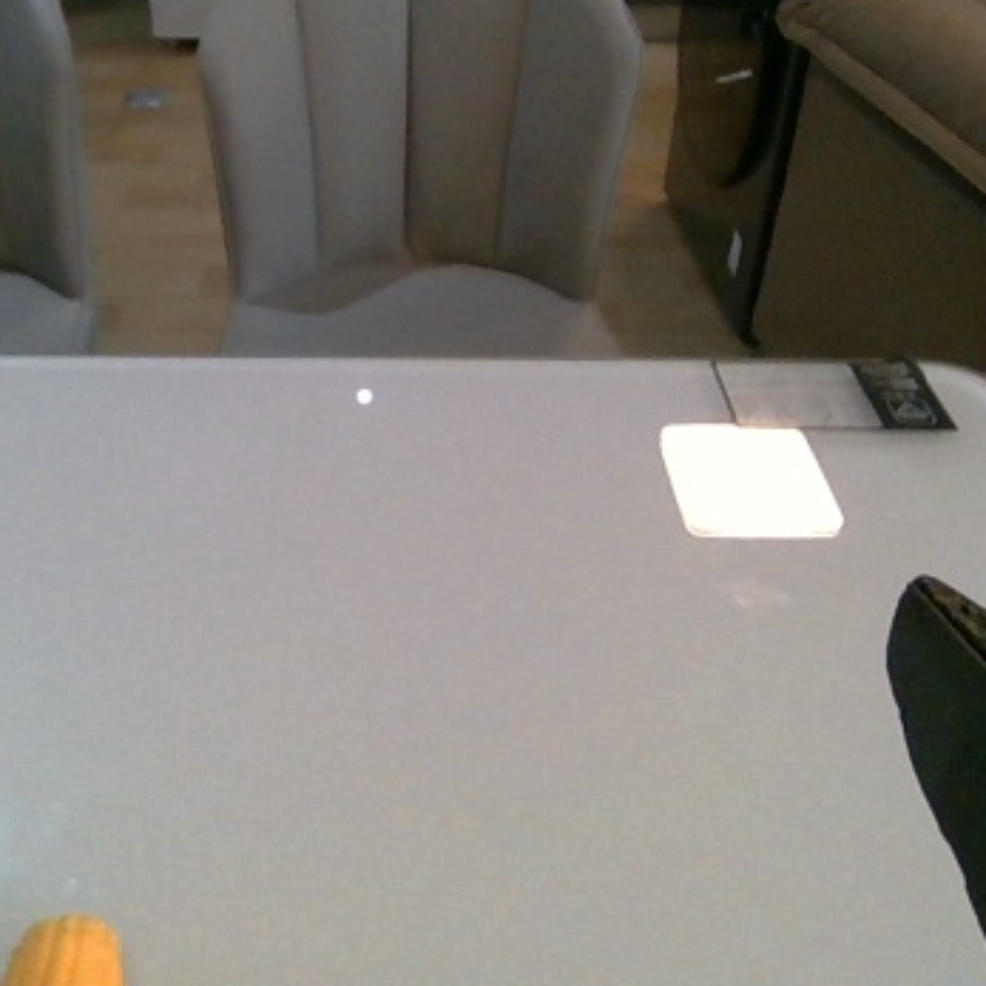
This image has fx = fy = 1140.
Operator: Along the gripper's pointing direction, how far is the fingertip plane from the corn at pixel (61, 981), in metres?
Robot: 0.139m
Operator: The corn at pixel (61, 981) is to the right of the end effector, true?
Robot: No
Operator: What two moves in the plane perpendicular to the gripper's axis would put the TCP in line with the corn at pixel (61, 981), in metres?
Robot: 0.097m left, then 0.291m down
